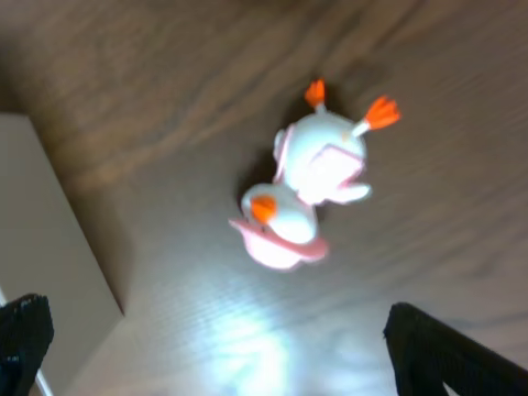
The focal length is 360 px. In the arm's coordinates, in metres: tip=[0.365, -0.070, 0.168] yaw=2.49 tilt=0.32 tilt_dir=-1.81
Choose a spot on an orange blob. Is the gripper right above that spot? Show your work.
Orange blob: pixel (264, 205)
Where the gripper would land: (244, 224)
Error right in the image ~ 0.012 m
Error up in the image ~ 0.012 m
Image right, in the arm's axes = (cos(yaw), sin(yaw)) = (cos(2.49), sin(2.49)) = (-0.795, 0.606)
Image up, in the arm's axes = (-sin(yaw), cos(yaw)) = (-0.606, -0.795)
Move = error right * image right + error up * image up = 0.012 * (-0.795, 0.606) + 0.012 * (-0.606, -0.795) = (-0.017, -0.002) m
Target = tip + move = (0.365, -0.070) + (-0.017, -0.002) = (0.348, -0.072) m
Distance to move = sqrt((-0.017)**2 + (-0.002)**2) = 0.017 m
Lined up (within 0.02 m)? 0.017 < 0.02, so yes
